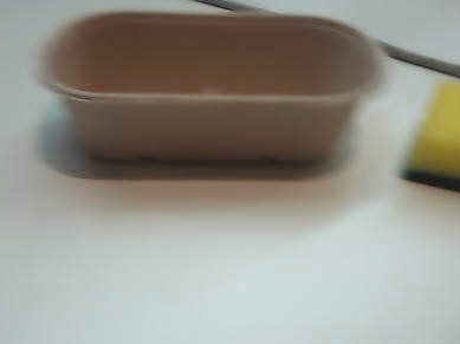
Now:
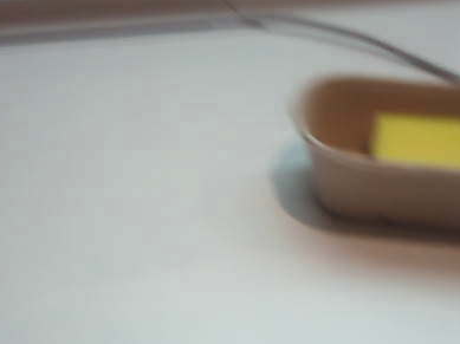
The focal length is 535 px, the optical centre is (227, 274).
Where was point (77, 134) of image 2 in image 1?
out of view
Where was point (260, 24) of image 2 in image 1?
out of view
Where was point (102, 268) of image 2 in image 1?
out of view
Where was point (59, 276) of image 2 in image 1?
out of view
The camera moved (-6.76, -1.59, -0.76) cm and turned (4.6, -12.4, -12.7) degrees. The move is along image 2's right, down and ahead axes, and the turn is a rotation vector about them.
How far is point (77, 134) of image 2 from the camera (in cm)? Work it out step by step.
Same point in image 1: out of view, so can't triangulate
Depth by eye ≈ 38.7 cm
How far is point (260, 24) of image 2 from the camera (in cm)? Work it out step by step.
Same point in image 1: out of view, so can't triangulate
Depth by eye ≈ 56.1 cm
